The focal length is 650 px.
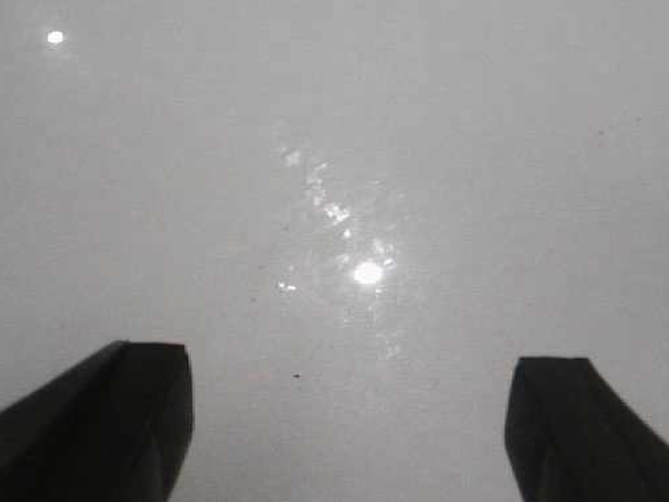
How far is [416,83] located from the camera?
43.5 cm

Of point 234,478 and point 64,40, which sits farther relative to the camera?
point 64,40

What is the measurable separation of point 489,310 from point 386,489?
105 mm

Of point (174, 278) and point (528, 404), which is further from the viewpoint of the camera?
point (174, 278)

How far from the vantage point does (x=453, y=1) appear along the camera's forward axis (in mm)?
474

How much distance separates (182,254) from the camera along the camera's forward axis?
385mm

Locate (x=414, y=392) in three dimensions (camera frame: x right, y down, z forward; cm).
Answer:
(4.0, 7.0, 32.1)

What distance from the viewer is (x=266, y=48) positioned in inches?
18.64

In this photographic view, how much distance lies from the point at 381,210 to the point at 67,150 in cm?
21.9

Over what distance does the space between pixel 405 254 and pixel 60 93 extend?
28.4 cm

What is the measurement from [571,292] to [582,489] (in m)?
0.278

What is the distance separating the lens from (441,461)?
302mm

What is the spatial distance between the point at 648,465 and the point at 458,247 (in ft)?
0.933

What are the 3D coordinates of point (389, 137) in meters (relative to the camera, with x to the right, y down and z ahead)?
(0.035, -0.072, 0.412)

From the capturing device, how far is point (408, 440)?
309 millimetres

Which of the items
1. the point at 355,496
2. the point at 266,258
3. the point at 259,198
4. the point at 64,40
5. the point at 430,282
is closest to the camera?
the point at 355,496

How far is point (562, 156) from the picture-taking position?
1.271 feet

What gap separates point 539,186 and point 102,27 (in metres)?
0.353

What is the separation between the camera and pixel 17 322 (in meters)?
0.374

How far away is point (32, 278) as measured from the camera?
1.278 ft

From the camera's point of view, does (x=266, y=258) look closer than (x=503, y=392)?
No

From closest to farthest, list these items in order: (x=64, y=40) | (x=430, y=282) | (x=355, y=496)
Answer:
(x=355, y=496), (x=430, y=282), (x=64, y=40)

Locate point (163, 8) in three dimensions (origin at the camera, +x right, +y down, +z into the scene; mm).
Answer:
(-133, -189, 514)
